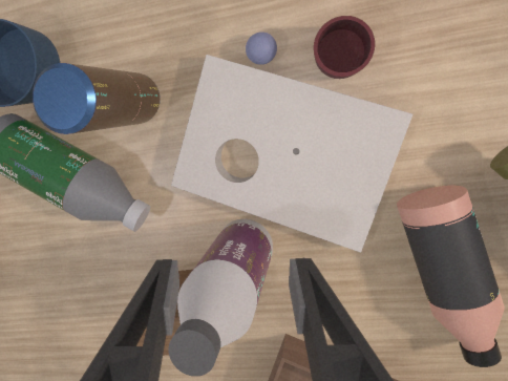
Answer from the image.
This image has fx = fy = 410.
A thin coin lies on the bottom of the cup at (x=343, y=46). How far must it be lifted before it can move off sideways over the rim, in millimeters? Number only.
48

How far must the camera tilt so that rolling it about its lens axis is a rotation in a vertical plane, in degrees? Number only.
74

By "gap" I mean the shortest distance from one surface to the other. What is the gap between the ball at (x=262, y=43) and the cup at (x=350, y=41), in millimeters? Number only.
34

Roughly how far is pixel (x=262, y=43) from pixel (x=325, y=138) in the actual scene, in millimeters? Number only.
103

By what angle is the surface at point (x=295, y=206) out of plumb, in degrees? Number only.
90

